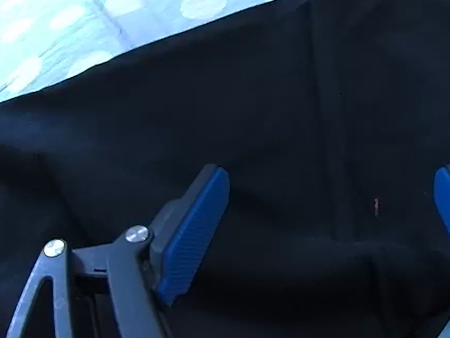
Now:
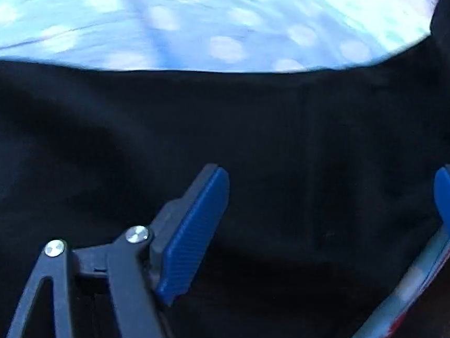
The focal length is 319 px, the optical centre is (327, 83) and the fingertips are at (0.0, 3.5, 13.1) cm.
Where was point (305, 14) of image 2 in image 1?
out of view
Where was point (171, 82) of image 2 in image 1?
[128, 66]
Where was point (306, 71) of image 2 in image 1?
out of view
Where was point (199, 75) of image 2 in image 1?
[161, 44]
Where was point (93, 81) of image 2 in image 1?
[51, 100]
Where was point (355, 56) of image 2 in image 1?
out of view
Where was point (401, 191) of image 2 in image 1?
out of view
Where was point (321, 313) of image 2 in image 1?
[366, 316]
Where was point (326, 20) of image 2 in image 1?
out of view
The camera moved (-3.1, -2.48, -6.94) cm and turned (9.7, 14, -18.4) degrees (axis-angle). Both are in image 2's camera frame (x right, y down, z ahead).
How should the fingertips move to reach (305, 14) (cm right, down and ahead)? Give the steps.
Same point in image 1: out of view, so can't triangulate
Depth ≈ 35.7 cm
Right of the camera ≈ -2.6 cm
Down from the camera ≈ -7.9 cm
Offset = (right, down, depth) - fingertips = (-2.6, -7.9, 35.7) - (0.0, 3.5, 13.1) = (-2.6, -11.4, 22.6) cm
Between the fingers? no
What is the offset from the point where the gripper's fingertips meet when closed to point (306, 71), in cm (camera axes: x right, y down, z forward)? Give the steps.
Same point in image 1: out of view, so can't triangulate
Depth ≈ 26.4 cm
Right of the camera = (x - centre x) * depth / focal length = (306 - 327) * 26.4 / 319 = -1.7 cm
Down from the camera = (y - centre y) * depth / focal length = (71 - 83) * 26.4 / 319 = -1.0 cm
Offset = (right, down, depth) - fingertips = (-1.7, -1.0, 26.4) - (0.0, 3.5, 13.1) = (-1.7, -4.5, 13.3) cm
Between the fingers? no
